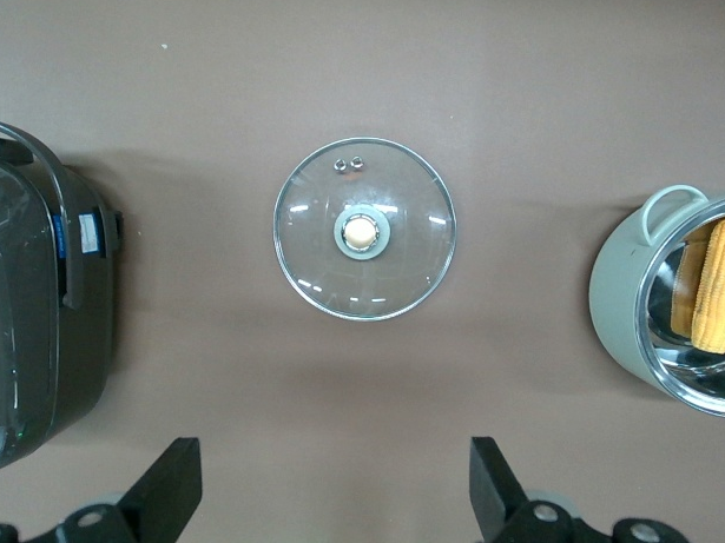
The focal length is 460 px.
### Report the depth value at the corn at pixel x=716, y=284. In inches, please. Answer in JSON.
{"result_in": 19.2}

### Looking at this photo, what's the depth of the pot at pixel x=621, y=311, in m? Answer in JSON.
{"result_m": 0.503}

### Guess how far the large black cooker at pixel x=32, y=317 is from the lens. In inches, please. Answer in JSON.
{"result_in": 18.5}

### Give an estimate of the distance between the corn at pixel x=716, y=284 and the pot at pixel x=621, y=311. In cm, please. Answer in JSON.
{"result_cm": 10.0}

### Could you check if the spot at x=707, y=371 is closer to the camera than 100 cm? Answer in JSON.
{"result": true}

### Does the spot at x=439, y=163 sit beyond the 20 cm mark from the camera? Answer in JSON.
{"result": true}

